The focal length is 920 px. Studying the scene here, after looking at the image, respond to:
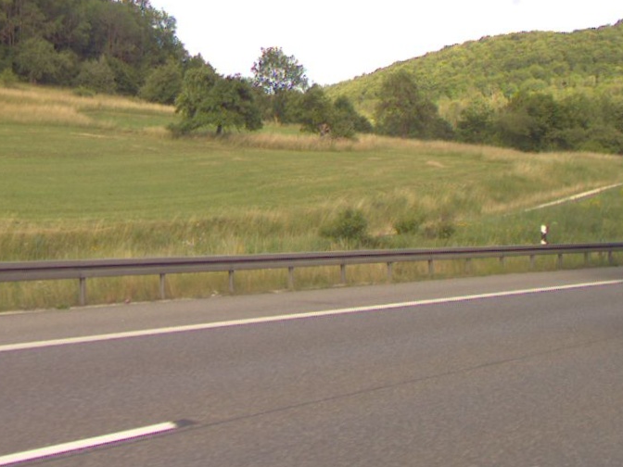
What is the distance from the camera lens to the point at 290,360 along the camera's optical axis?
382 inches

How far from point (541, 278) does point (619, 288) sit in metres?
3.08

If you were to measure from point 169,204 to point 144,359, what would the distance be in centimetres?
4225

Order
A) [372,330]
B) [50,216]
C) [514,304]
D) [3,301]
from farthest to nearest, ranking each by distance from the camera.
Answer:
[50,216] → [514,304] → [3,301] → [372,330]

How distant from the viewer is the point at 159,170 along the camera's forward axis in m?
65.6

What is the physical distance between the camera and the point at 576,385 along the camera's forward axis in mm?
9000

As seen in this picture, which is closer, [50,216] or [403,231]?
[403,231]

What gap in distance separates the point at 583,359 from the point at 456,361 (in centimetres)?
136

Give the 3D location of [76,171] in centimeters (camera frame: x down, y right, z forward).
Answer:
(-397, -1559, 6044)

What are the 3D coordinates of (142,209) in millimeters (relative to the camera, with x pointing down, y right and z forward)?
(-1204, -8830, 48190)

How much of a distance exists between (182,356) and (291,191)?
50086mm

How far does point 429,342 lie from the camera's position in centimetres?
1159

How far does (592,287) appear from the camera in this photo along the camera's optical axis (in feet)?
70.2

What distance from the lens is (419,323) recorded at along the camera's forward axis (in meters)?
13.6

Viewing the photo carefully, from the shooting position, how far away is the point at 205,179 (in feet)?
207

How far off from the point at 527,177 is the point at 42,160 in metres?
42.0

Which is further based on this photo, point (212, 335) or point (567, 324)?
point (567, 324)

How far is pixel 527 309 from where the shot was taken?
1610 centimetres

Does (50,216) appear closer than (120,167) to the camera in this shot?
Yes

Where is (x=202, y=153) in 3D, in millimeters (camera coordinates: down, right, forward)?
(-6419, -9052, 77390)

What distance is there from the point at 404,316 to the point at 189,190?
44.0 m

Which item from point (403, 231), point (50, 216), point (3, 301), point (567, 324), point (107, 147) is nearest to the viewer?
point (567, 324)

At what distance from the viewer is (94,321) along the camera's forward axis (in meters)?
12.7
